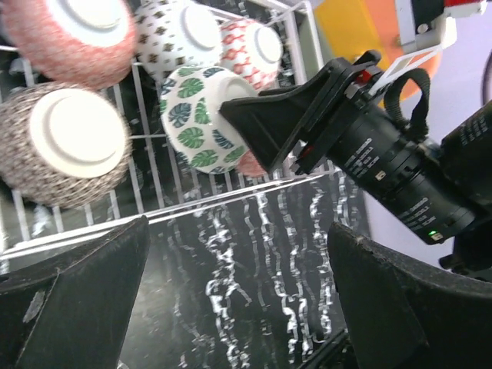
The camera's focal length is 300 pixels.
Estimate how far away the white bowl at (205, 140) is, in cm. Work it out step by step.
True size ≈ 10.2 cm
Edge pixels: (196, 168), (213, 67)
Apparent size = √((213 − 196)² + (168 − 67)²) = 102 px
Depth = focal length × true size ÷ apparent size = 300 × 10.2 ÷ 102 = 30.0 cm
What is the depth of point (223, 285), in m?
0.443
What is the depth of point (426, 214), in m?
0.211
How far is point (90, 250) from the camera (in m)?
0.098
